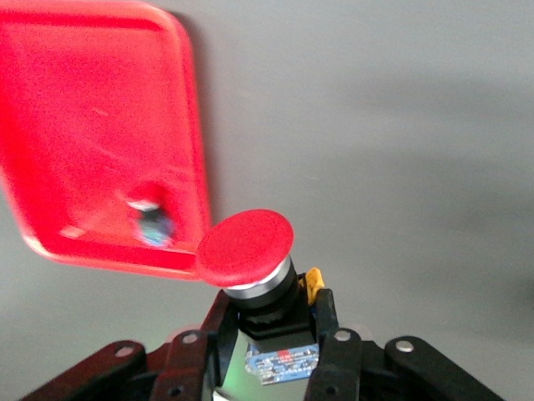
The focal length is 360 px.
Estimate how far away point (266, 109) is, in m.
0.380
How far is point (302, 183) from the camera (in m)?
0.414
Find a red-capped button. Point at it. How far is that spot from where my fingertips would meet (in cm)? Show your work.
Where the fingertips would meet: pixel (276, 324), depth: about 16.4 cm
Red-capped button: pixel (243, 249), depth: about 12.6 cm
Ahead = object depth - fingertip depth = 12.6 - 16.4 = -3.8 cm
Right of the fingertips: about -0.9 cm
Down from the fingertips: about -4.1 cm
Distance = sqrt(ahead^2 + right^2 + down^2) = sqrt((-3.8)^2 + (-0.9)^2 + (-4.1)^2) = 5.7 cm
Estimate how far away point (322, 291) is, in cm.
15.6
